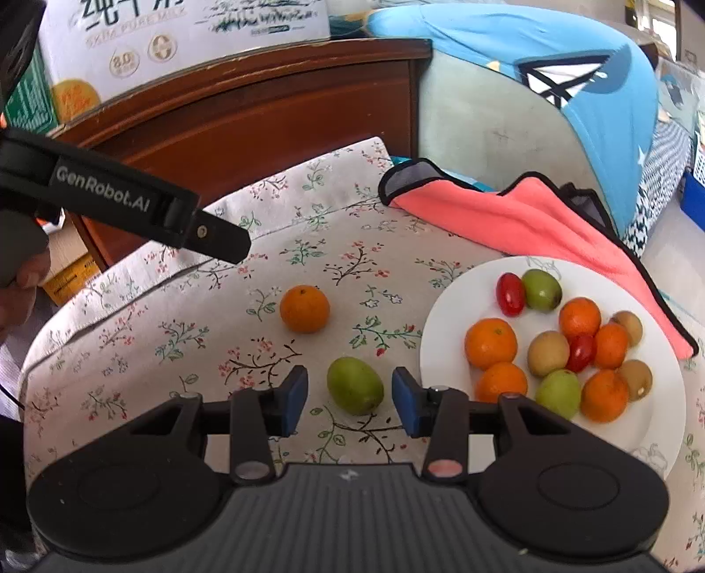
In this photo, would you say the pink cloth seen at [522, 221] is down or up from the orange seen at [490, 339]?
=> up
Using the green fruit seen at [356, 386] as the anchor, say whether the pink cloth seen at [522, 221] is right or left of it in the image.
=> right
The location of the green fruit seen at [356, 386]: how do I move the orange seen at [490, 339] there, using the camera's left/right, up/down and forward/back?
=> left: 8 centimeters; down: 2 centimeters; back: 1 centimeter
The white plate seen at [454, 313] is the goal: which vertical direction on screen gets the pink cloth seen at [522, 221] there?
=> down
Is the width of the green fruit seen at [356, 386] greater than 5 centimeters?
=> no
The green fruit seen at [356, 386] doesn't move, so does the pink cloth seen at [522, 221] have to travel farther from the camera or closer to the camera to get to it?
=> closer
